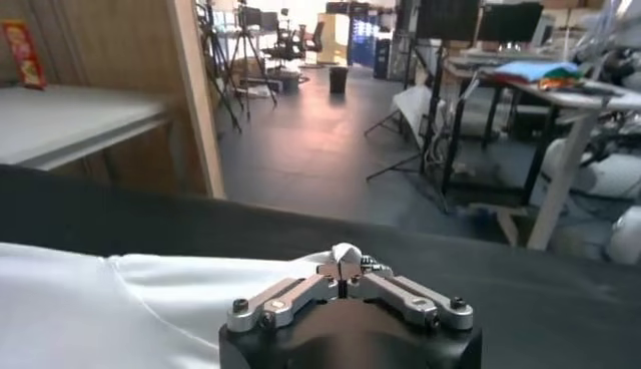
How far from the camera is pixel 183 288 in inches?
11.76

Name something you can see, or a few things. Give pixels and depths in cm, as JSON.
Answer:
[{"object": "shirt", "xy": [120, 301], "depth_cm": 29.3}]

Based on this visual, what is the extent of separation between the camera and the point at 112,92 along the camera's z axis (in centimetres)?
109.1

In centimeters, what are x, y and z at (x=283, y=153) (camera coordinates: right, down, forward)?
(-33.0, -30.7, 280.5)

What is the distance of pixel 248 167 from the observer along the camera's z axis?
2552 mm

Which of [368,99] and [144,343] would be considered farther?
[368,99]

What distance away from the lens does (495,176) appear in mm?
2434

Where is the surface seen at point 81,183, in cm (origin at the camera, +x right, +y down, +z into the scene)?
(-37.5, -0.9, 50.7)

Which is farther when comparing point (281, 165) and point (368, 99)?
point (368, 99)

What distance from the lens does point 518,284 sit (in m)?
0.330

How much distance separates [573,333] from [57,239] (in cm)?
54.4

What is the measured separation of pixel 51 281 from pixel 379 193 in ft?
6.533

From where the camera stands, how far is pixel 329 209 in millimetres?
2018

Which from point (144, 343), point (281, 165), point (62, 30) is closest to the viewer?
point (144, 343)

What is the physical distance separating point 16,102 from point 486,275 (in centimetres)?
127.2

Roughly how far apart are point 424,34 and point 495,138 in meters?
1.735

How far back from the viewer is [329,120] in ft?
11.942

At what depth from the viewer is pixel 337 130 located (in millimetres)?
3330
